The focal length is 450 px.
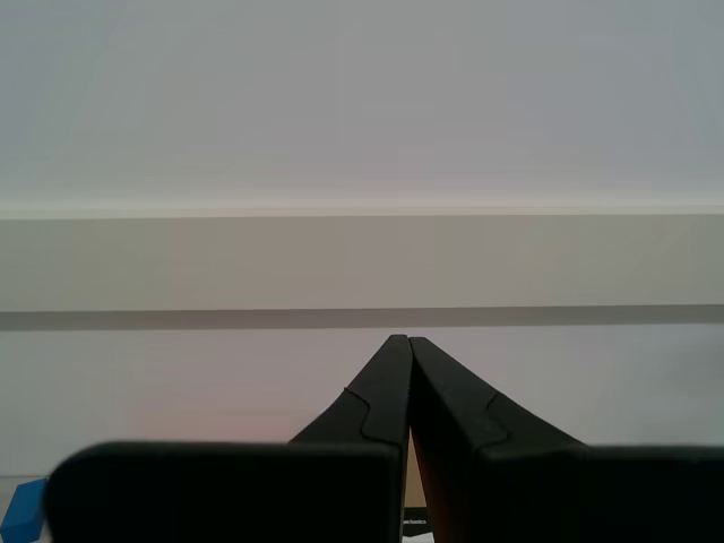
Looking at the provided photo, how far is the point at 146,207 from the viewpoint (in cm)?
28.1

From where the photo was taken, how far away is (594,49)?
9.79 inches

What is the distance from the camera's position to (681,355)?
1.002ft

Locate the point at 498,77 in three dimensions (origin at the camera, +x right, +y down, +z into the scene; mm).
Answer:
(78, -111, 255)

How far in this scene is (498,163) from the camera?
0.878 feet

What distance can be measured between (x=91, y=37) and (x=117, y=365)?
21.4 centimetres

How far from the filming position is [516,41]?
0.249 metres

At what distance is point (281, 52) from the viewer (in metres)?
0.255

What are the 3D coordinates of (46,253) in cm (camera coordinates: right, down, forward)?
(-20.8, -1.2, 29.2)

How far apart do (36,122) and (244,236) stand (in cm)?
14.2

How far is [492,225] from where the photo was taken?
27.8 cm

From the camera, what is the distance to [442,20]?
247mm

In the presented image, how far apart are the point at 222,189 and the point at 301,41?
0.323ft

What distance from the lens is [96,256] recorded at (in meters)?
0.292

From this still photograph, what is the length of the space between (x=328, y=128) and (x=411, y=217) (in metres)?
0.073

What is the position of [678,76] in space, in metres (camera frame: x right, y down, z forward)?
(0.180, -0.111, 0.251)

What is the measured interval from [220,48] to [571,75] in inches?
7.95

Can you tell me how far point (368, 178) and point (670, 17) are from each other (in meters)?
0.187
